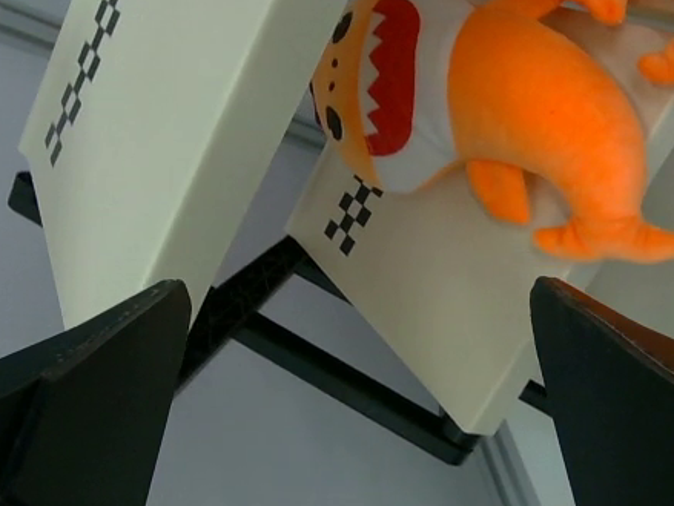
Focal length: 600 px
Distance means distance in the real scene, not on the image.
The distance from the point at (650, 62) to the point at (238, 52) is 8 in.
The estimated depth of the point at (274, 134) from the camera is 7 in.
Along the camera's viewing axis, the point at (238, 52) is 7 in out.
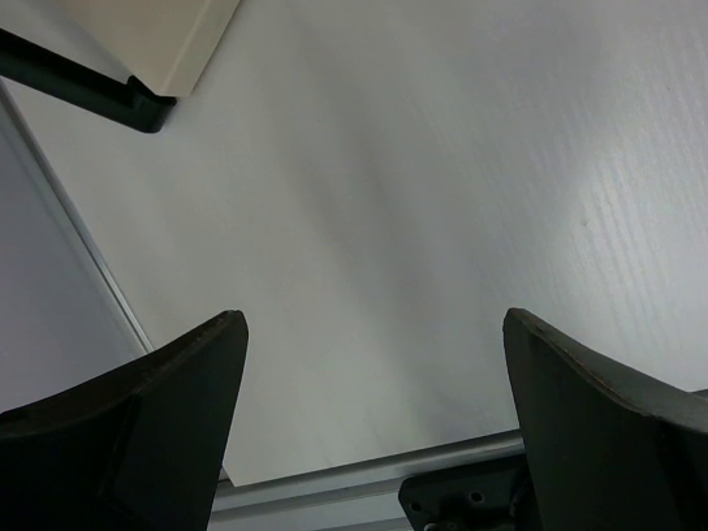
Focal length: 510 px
The distance from the point at (91, 67) to the point at (393, 197) is 7 in.
The estimated depth of the point at (91, 67) from the camera is 11 in.
Along the camera's viewing axis, the point at (393, 197) is 10 in out.
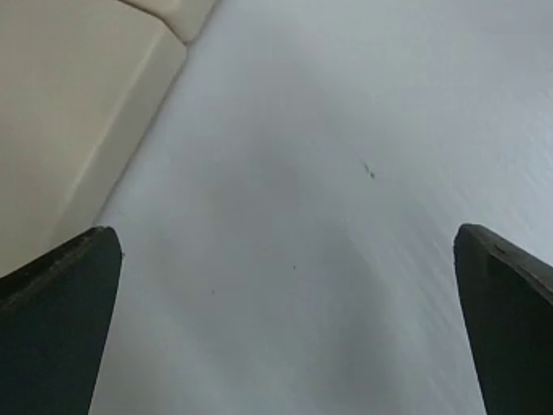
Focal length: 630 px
The distance from the point at (358, 374) to the point at (217, 300) is 2 in.
The estimated depth of the point at (217, 300) from the camera is 8 in.
Along the camera's viewing axis, the point at (197, 13) is 8 in out.
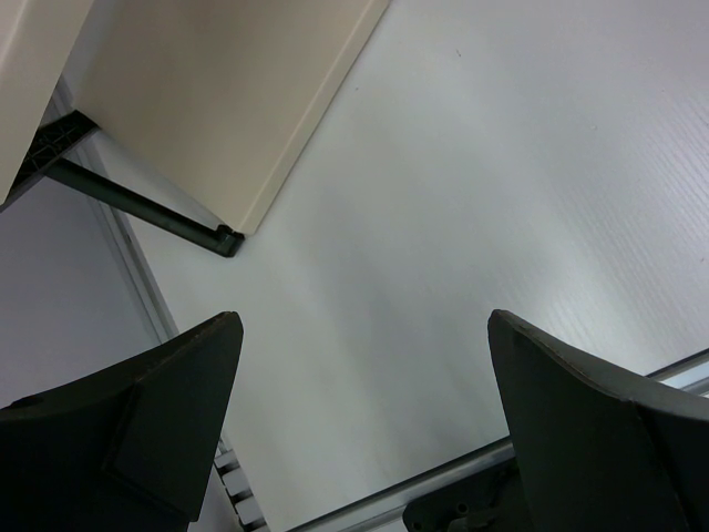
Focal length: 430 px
The distance from the point at (678, 385) to the point at (408, 37) is 13 in.
The estimated depth of the point at (678, 385) from the camera is 11 in.
Along the camera's viewing axis, the point at (408, 37) is 14 in out.
